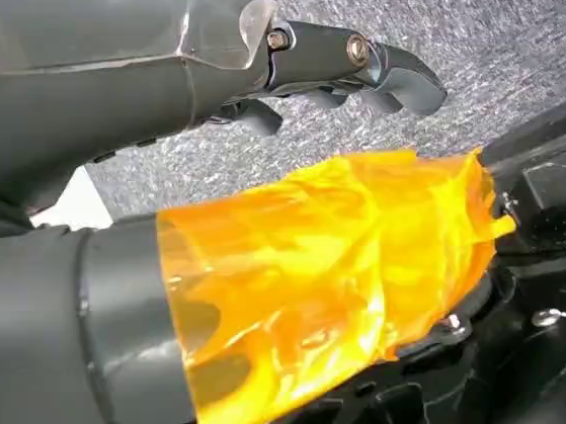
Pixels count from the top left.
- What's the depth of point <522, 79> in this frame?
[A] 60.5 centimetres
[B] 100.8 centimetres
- A
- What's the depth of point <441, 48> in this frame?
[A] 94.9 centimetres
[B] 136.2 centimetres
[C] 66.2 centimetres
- C
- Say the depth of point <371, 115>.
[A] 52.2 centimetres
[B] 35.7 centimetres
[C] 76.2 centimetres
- C
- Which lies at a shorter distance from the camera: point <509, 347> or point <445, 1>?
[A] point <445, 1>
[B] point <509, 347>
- B
